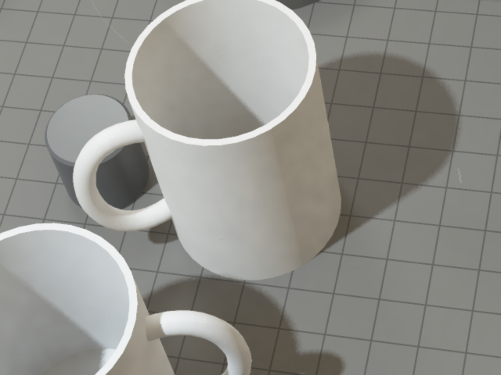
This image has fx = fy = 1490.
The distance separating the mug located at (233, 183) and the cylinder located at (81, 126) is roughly 11.2 centimeters.
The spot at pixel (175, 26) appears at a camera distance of 65.9 centimeters.
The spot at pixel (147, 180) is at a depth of 74.1 centimeters.
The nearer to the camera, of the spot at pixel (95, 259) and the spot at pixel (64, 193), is the spot at pixel (95, 259).
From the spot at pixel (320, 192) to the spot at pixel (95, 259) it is 11.7 centimeters.
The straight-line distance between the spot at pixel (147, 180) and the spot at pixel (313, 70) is 14.8 centimeters.
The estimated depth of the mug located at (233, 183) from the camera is 63.3 centimeters.
